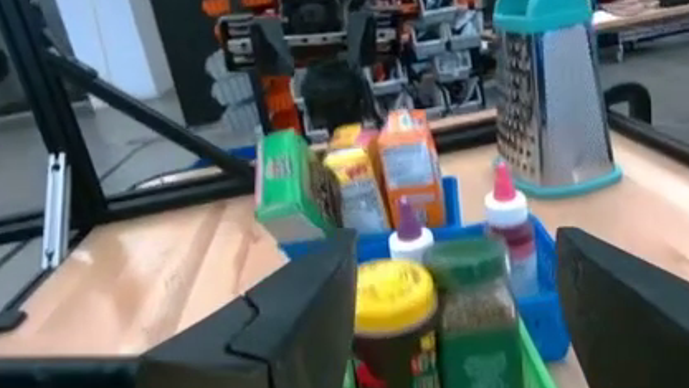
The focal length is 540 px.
(1) Does the gap between the lens and the point at [440, 93] exceed 4 m? Answer yes or no.
Solution: no
(2) Range to the point at [190, 32], in m? Leave out the unit.
Solution: 4.440
(3) What distance is the point at [228, 208] from the camera at, in m? Leave out the unit.
Solution: 0.724
(4) camera to the yellow-lidded jar at [392, 312] distance pls
Give it in m. Leave out the unit.
Solution: 0.242
(5) please estimate depth for the point at [331, 154]
Give it in m. Leave out the unit.
Solution: 0.430
(6) Quick one: the point at [413, 383] or the point at [443, 227], which is farther out from the camera?
Solution: point at [443, 227]
(7) Can you estimate how far the point at [478, 154] is from the yellow-lidded jar at [392, 312], in m? Leave out the unit.
Solution: 0.520
